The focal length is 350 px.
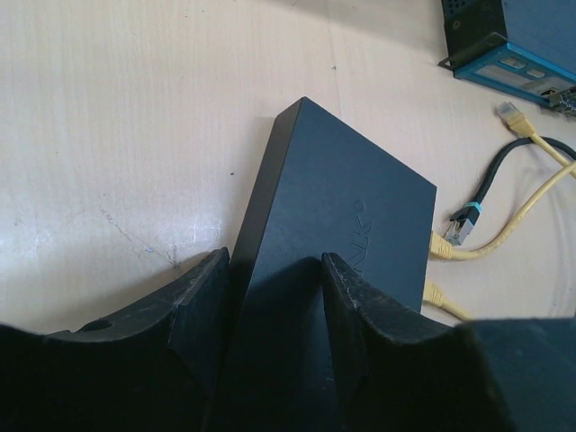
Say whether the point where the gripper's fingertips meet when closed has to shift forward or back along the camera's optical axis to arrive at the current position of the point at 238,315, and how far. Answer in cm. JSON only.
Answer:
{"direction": "back", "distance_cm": 2.3}

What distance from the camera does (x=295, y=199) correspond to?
0.478 feet

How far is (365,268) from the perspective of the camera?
6.40 inches

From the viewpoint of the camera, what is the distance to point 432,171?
0.24 m

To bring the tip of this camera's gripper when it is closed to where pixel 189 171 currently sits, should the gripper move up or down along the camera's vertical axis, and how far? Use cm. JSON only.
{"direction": "up", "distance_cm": 3.8}

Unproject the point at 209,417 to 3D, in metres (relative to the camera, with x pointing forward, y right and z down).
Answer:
(0.115, -0.027, 0.064)

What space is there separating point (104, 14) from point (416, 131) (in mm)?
192

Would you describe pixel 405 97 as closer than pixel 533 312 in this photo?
Yes

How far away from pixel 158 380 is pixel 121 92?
0.12 meters

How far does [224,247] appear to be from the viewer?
148 millimetres

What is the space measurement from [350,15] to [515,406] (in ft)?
0.80

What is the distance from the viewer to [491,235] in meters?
0.28

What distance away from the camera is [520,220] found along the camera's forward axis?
304 millimetres

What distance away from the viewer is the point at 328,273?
0.419 ft

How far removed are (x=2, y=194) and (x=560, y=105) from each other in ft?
1.47

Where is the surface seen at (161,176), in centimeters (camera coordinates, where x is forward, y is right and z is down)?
(14.5, -5.3, -1.8)

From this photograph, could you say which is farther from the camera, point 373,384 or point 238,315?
point 238,315

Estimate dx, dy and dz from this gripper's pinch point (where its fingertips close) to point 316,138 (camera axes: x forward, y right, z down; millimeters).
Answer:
(6, 17, -53)

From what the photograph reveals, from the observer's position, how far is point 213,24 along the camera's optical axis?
168mm

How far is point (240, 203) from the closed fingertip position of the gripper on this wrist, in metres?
0.03

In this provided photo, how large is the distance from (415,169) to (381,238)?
0.09m

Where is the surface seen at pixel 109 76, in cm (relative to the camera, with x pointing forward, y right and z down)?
(13.9, -7.2, -5.8)

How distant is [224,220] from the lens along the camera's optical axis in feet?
0.52

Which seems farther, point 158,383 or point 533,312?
point 533,312

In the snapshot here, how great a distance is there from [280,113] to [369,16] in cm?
11.6

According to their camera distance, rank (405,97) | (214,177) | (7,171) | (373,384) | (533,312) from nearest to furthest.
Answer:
(373,384)
(7,171)
(214,177)
(405,97)
(533,312)

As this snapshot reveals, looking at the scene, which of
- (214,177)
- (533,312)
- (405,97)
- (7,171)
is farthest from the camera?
(533,312)
